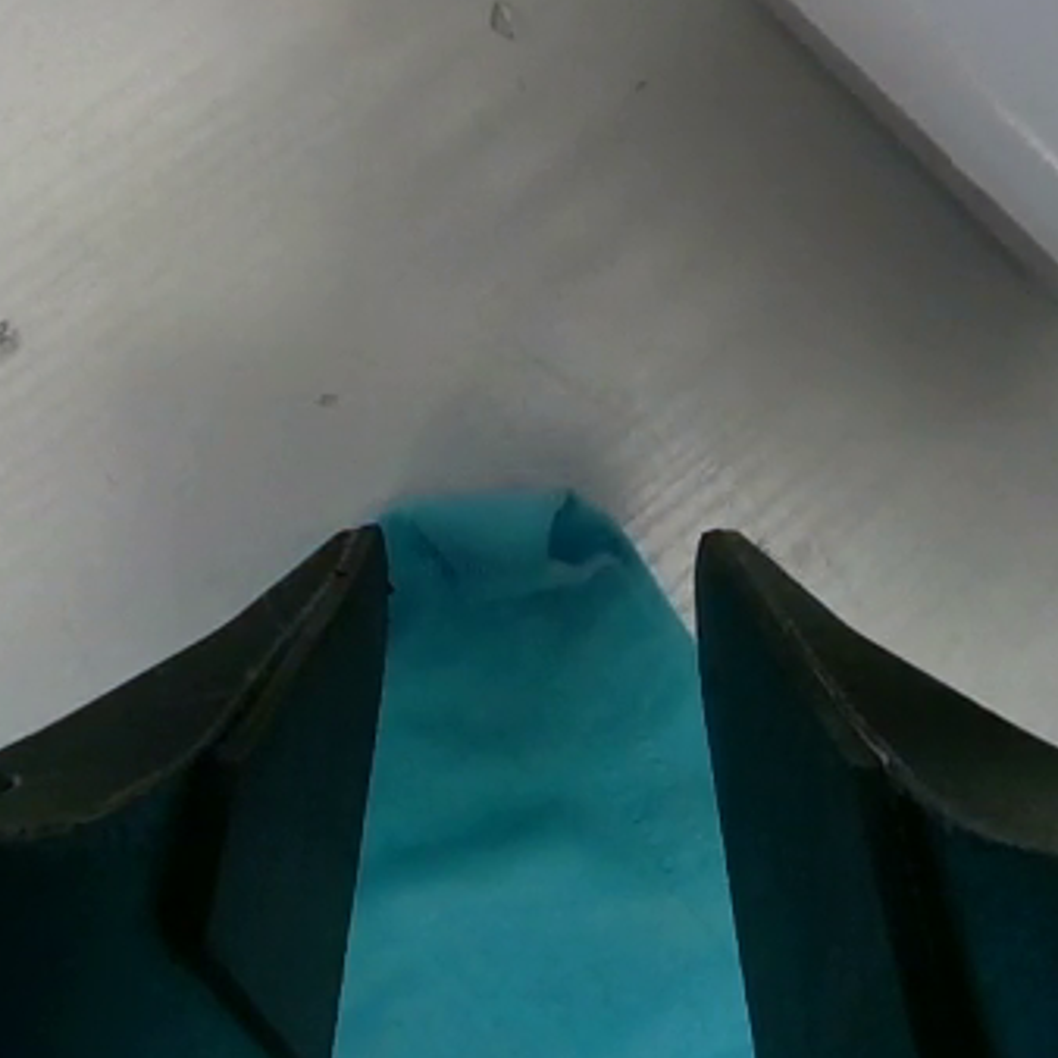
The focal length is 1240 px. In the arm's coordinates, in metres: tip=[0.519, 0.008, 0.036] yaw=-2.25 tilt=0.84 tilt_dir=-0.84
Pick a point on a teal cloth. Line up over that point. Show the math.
Teal cloth: pixel (543, 981)
Going straight down, the gripper lands at: (518, 539)
Gap right in the image ≈ 0.004 m
Gap up in the image ≈ -0.066 m
Image right, in the arm's axes = (cos(yaw), sin(yaw)) = (cos(-2.25), sin(-2.25)) = (-0.628, -0.778)
Image up, in the arm's axes = (-sin(yaw), cos(yaw)) = (0.778, -0.628)
Move = gap right * image right + gap up * image up = 0.004 * (-0.628, -0.778) + (-0.066) * (0.778, -0.628) = (-0.054, 0.038) m
Goal = tip + move = (0.519, 0.008) + (-0.054, 0.038) = (0.465, 0.046) m
Length of the move = sqrt((-0.054)^2 + 0.038^2) = 0.066 m
Lined up to begin with (within 0.02 m)? 0.066 >= 0.02, so no
